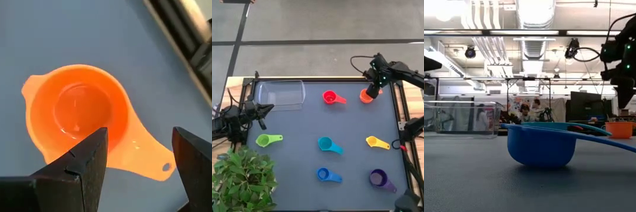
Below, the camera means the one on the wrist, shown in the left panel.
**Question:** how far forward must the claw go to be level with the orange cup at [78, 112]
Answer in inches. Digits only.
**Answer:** 4.0

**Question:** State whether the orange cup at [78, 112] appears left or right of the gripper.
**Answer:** left

